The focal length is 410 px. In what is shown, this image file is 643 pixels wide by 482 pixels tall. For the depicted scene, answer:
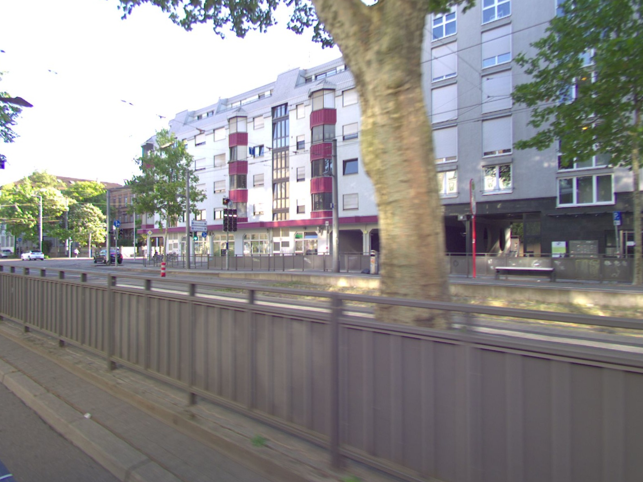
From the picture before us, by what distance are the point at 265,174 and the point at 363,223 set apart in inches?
488

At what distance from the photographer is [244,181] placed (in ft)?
141

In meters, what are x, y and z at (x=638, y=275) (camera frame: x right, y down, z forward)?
(9.80, 1.05, 13.40)

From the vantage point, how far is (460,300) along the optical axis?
1291 cm

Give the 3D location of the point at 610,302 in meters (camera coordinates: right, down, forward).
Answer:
(7.29, 1.51, 10.87)

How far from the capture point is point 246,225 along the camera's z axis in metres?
40.0

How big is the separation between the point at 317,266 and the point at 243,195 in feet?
69.2

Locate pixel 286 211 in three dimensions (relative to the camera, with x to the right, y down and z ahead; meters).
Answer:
(-3.19, -2.62, 36.91)

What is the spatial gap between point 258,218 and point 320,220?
795 cm

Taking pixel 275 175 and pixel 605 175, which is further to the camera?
pixel 275 175

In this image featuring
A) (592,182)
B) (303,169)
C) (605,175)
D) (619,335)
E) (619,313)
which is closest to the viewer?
(619,335)

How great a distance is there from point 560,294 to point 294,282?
954 centimetres

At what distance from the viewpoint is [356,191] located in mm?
32454

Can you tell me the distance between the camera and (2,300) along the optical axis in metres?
6.32

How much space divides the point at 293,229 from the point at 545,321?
92.9 ft

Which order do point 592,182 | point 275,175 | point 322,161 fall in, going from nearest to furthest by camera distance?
point 592,182 < point 322,161 < point 275,175

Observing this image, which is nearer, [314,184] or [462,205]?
[462,205]

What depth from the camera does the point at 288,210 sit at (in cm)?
3664

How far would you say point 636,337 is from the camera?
742 cm

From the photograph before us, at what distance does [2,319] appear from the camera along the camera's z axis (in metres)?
6.31

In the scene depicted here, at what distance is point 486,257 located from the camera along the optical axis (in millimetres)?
31652

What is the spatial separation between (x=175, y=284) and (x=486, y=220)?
22.6 meters

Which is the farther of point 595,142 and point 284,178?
point 284,178
